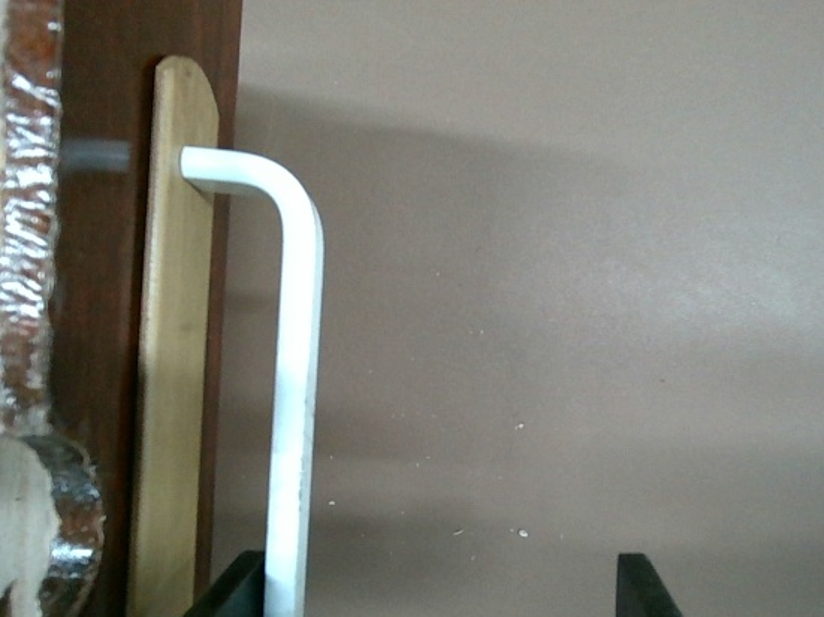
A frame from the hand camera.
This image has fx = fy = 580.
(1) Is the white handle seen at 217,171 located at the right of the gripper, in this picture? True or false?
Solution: false
